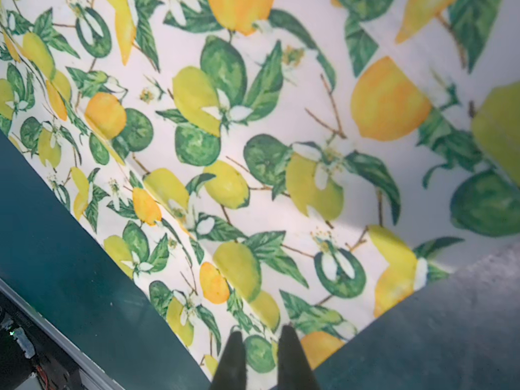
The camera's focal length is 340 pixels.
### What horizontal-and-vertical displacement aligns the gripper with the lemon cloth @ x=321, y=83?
Approximately 0.017 metres right and 0.063 metres up.

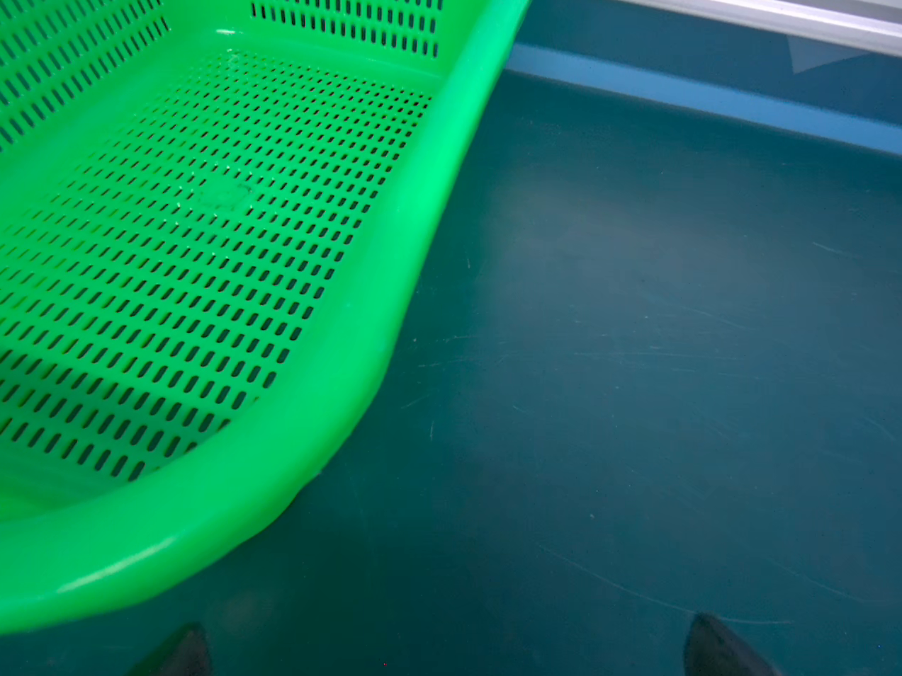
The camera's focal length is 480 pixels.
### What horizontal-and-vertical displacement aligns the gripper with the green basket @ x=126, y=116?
Approximately 0.190 metres left and 0.071 metres up.

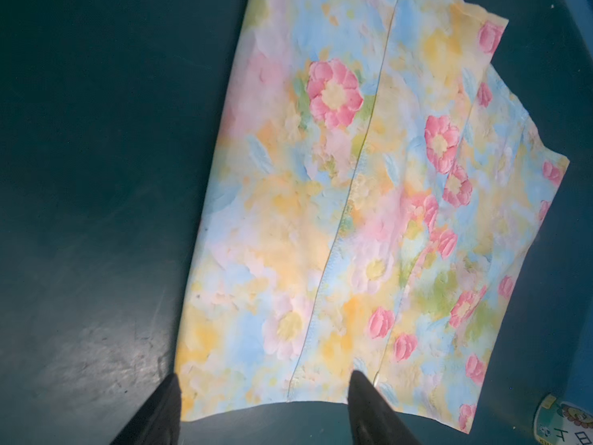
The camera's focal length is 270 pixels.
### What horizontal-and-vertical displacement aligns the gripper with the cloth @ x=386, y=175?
Approximately 0.103 metres right and 0.010 metres up.

